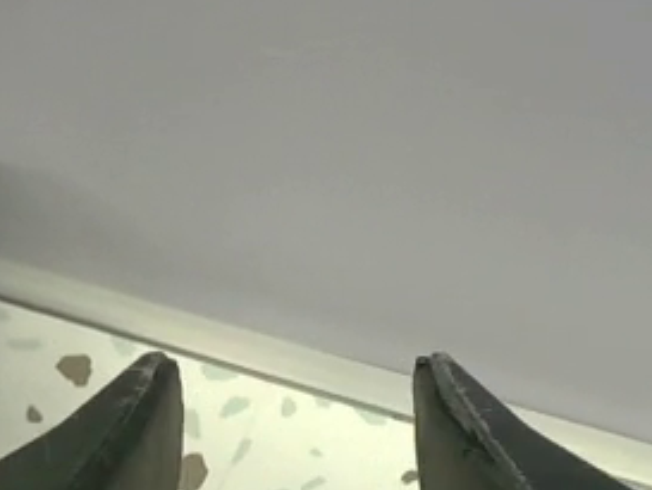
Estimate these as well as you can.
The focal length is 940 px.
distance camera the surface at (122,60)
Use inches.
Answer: 14.5 in
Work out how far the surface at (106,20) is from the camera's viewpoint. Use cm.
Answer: 35.8 cm
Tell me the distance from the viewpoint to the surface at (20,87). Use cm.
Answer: 40.0 cm
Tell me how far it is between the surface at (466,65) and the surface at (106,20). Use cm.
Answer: 13.9 cm
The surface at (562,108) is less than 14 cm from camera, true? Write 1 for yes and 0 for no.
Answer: 0
